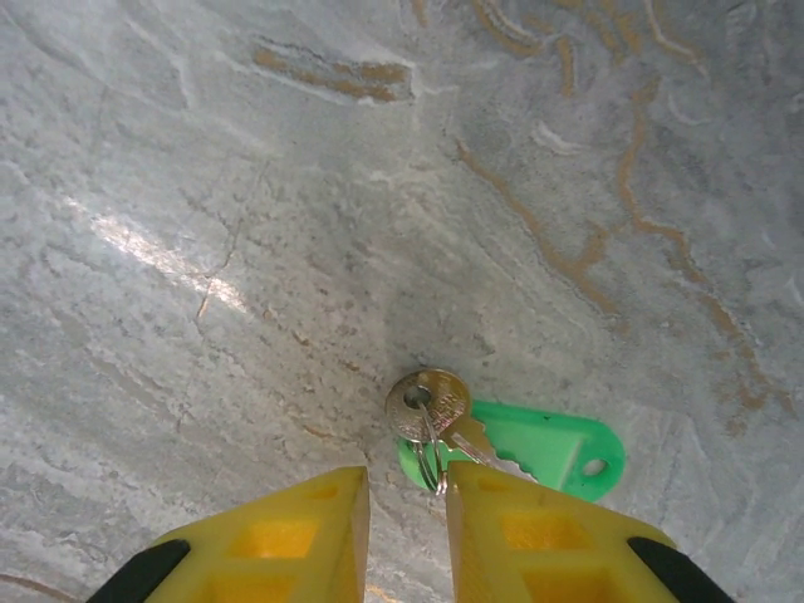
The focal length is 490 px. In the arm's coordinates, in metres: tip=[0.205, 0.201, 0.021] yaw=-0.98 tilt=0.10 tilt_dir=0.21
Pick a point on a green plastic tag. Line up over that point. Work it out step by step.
Green plastic tag: pixel (543, 450)
Where the gripper would land: (407, 463)
Offset right in the image ≈ 0.028 m
Offset up in the image ≈ 0.002 m
Image right, in the arm's axes = (cos(yaw), sin(yaw)) = (cos(-0.98), sin(-0.98)) = (0.557, -0.830)
Image up, in the arm's axes = (-sin(yaw), cos(yaw)) = (0.830, 0.557)
Move = offset right × image right + offset up × image up = 0.028 × (0.557, -0.830) + 0.002 × (0.830, 0.557) = (0.017, -0.022) m
New position = tip + move = (0.205, 0.201) + (0.017, -0.022) = (0.222, 0.179) m
Length of the move = √(0.017² + (-0.022)²) = 0.028 m
Lined up to begin with (within 0.02 m)? 0.028 ≥ 0.02, so no
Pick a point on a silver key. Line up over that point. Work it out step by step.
Silver key: pixel (427, 405)
Where the gripper would land: (407, 463)
Offset right in the image ≈ 0.004 m
Offset up in the image ≈ 0.013 m
Image right, in the arm's axes = (cos(yaw), sin(yaw)) = (cos(-0.98), sin(-0.98)) = (0.557, -0.830)
Image up, in the arm's axes = (-sin(yaw), cos(yaw)) = (0.830, 0.557)
Move = offset right × image right + offset up × image up = 0.004 × (0.557, -0.830) + 0.013 × (0.830, 0.557) = (0.013, 0.004) m
New position = tip + move = (0.205, 0.201) + (0.013, 0.004) = (0.218, 0.205) m
Length of the move = √(0.013² + 0.004²) = 0.014 m
Lined up to begin with (within 0.02 m)? 0.014 < 0.02, so yes
